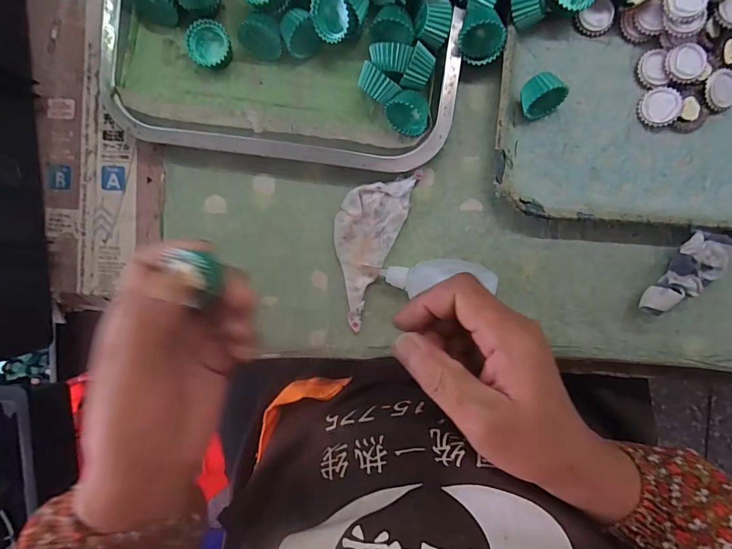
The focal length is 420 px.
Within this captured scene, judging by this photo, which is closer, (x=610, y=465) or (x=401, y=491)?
(x=610, y=465)

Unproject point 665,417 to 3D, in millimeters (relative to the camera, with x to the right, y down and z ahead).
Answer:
(766, 363, 1007)

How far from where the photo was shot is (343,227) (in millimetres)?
324

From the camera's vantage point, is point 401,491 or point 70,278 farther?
point 70,278

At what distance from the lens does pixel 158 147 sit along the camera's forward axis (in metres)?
0.348

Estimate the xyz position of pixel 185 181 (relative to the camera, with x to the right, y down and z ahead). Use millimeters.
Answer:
(-142, -74, 345)

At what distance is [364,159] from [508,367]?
18.1cm

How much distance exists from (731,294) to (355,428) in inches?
11.73

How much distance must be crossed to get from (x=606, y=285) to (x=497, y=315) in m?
0.146

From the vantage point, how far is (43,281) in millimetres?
357

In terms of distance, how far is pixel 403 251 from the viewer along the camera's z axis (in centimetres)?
32.6

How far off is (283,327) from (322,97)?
0.599 feet

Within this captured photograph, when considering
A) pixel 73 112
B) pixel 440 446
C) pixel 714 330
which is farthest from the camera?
pixel 73 112

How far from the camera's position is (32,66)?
36.2 centimetres

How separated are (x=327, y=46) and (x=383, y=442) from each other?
297mm

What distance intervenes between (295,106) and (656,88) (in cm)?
26.9

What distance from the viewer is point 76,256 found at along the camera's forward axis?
363 mm

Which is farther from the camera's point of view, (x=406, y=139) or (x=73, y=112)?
(x=73, y=112)

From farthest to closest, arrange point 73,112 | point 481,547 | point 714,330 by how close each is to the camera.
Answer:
point 73,112, point 714,330, point 481,547

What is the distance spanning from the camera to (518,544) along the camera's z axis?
8.61 inches

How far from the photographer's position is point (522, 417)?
0.206m

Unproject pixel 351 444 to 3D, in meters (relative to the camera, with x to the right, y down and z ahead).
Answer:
(-0.009, 0.120, 0.296)

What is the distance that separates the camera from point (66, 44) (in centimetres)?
35.5
